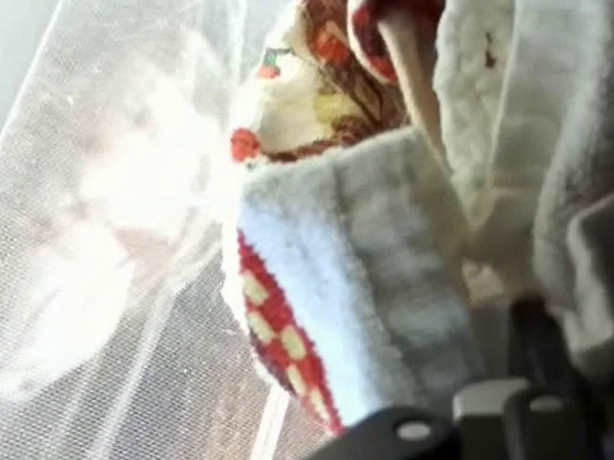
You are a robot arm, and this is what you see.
I want to know how far the surface at x=518, y=447 is from the camera. Round it.

Roughly 11 centimetres

Tell me how far it is between the surface at x=612, y=149 and the surface at x=517, y=409. Round it.

Roughly 5 centimetres

Which one is closer up, the surface at x=517, y=409 or the surface at x=515, y=359?

The surface at x=517, y=409

Quick check: how far is the surface at x=515, y=359 from the surface at x=337, y=205? Round it.

Roughly 4 centimetres

Depth reading at the surface at x=612, y=149? Round it.

Roughly 15 centimetres

